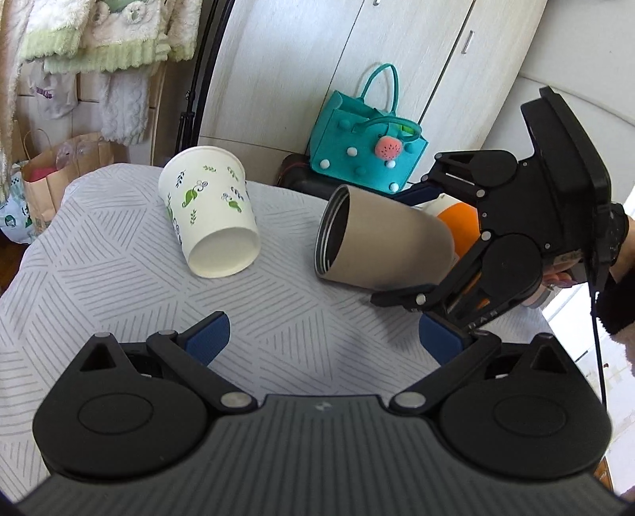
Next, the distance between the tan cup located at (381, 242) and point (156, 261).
Around 163 mm, point to point.
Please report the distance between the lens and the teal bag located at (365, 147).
Approximately 747 mm.
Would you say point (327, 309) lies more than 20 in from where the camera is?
No.
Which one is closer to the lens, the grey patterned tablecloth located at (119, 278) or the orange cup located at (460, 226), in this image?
It looks like the grey patterned tablecloth is nearer.
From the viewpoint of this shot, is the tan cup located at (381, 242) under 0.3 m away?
Yes.
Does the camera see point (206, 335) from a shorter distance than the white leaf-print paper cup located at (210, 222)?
Yes.
